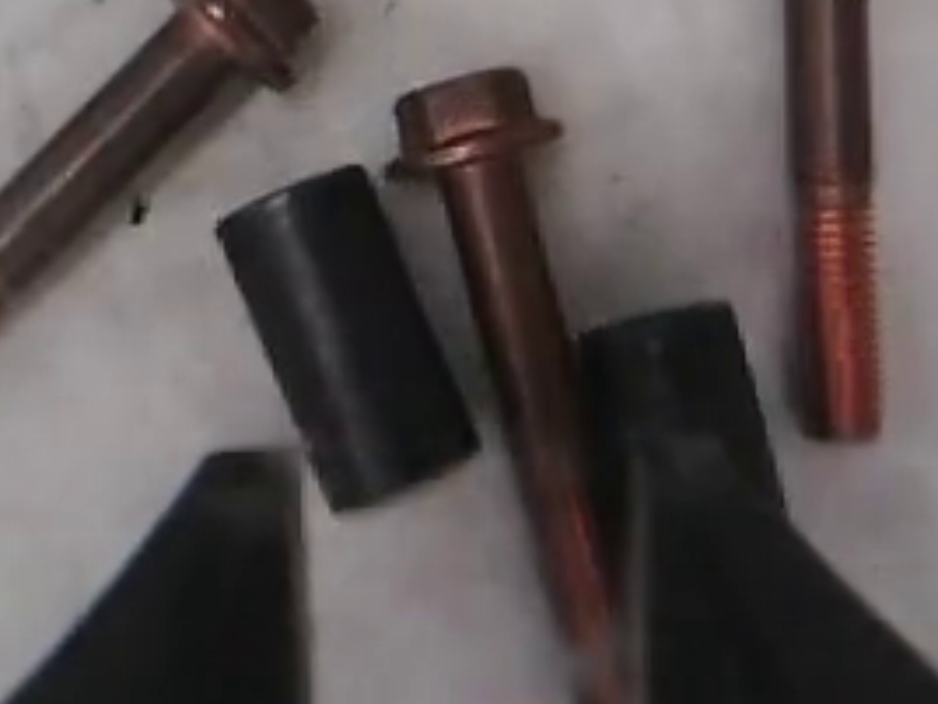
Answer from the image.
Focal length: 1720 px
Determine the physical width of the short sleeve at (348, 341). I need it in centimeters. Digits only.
1.8
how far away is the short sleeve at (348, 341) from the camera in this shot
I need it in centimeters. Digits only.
18.4
